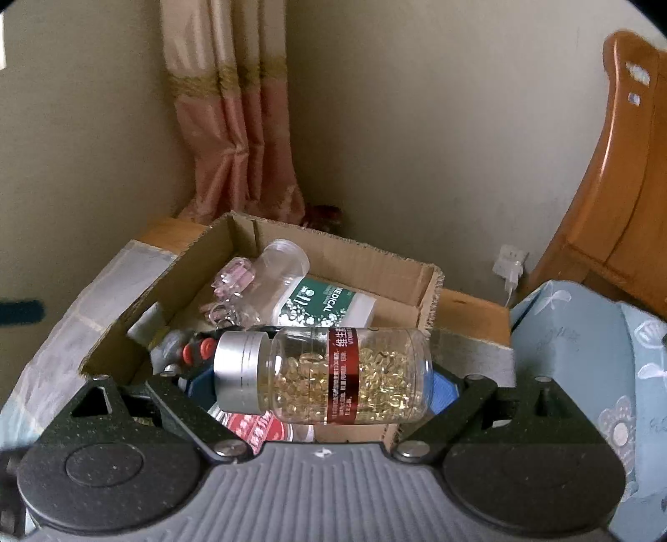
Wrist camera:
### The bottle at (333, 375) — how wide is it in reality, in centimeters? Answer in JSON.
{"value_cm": 3.7}

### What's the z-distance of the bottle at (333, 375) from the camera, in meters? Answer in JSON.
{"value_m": 0.107}

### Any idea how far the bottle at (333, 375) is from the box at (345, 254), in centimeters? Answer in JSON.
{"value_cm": 22.8}

